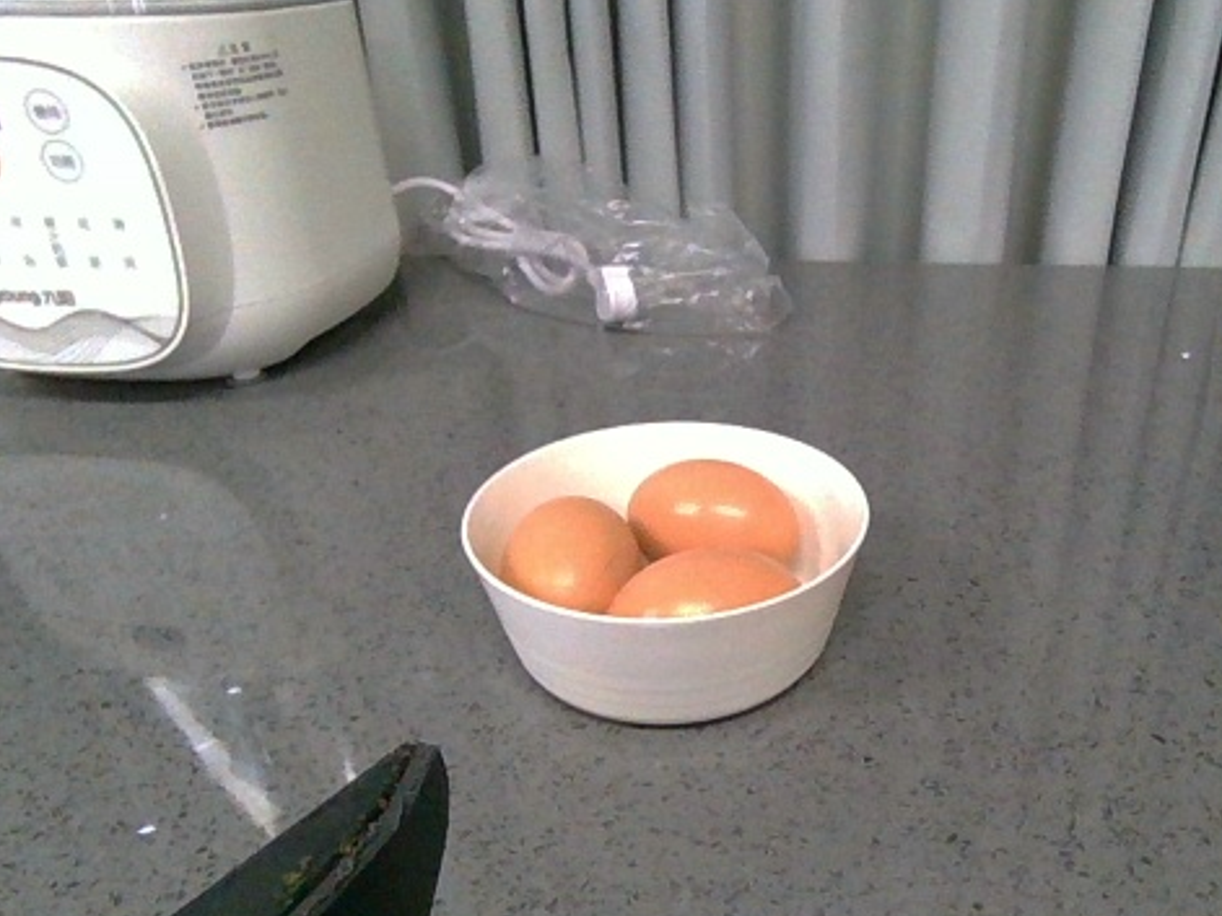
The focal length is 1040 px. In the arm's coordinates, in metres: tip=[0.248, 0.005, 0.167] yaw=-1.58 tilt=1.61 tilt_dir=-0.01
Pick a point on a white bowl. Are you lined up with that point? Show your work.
White bowl: at (644, 670)
Spot straight below the gripper: below the picture
Offset right in the picture ≈ -0.042 m
Offset up in the picture ≈ 0.145 m
Picture right, in the arm's axes = (cos(yaw), sin(yaw)) = (cos(-1.58), sin(-1.58)) = (-0.009, -1.000)
Picture up, in the arm's axes = (-sin(yaw), cos(yaw)) = (1.000, -0.009)
Move = offset right × picture right + offset up × picture up = -0.042 × (-0.009, -1.000) + 0.145 × (1.000, -0.009) = (0.145, 0.041) m
Goal = tip + move = (0.248, 0.005) + (0.145, 0.041) = (0.393, 0.046) m
Length of the move = √(0.145² + 0.041²) = 0.151 m
Lined up (within 0.02 m)? 0.151 ≥ 0.02, so no
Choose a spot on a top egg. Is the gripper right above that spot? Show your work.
Top egg: at (701, 502)
Spot straight below the gripper: below the picture
Offset right in the picture ≈ -0.031 m
Offset up in the picture ≈ 0.215 m
Picture right, in the arm's axes = (cos(yaw), sin(yaw)) = (cos(-1.58), sin(-1.58)) = (-0.009, -1.000)
Picture up, in the arm's axes = (-sin(yaw), cos(yaw)) = (1.000, -0.009)
Move = offset right × picture right + offset up × picture up = -0.031 × (-0.009, -1.000) + 0.215 × (1.000, -0.009) = (0.215, 0.029) m
Goal = tip + move = (0.248, 0.005) + (0.215, 0.029) = (0.463, 0.034) m
Length of the move = √(0.215² + 0.029²) = 0.217 m
Lined up (within 0.02 m)? 0.217 ≥ 0.02, so no
